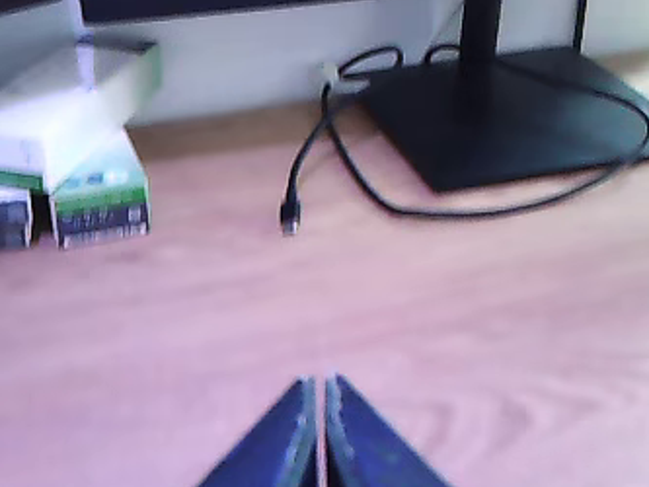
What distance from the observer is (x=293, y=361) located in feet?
1.23

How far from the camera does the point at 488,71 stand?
24.35 inches

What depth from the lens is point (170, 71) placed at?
1.857 ft

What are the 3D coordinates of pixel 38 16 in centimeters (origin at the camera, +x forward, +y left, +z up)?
(51.9, 17.2, 13.6)

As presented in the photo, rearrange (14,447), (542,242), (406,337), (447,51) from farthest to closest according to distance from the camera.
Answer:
1. (447,51)
2. (542,242)
3. (406,337)
4. (14,447)

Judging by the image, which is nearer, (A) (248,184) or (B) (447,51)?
(A) (248,184)

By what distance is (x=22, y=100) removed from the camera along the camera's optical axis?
0.45m

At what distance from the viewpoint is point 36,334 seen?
38.9 centimetres

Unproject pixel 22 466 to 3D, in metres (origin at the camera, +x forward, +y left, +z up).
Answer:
(0.324, 0.111, -0.082)

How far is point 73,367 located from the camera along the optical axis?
0.37m

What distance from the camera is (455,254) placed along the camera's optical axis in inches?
17.48

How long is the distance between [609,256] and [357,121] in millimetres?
197

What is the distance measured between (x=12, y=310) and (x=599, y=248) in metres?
0.29

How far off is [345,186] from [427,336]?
0.465 feet

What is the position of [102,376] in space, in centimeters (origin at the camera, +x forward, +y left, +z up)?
(36.5, 9.2, -5.5)

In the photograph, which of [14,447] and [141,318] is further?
[141,318]

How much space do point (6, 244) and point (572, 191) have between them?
30.3cm

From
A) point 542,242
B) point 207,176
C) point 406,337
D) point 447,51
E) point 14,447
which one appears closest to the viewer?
point 14,447

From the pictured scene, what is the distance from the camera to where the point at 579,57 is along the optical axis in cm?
64.8

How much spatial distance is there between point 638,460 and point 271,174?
0.27 metres

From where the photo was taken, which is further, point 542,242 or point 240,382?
point 542,242

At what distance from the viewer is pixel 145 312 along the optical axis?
0.40 meters

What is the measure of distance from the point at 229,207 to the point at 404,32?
0.21 m
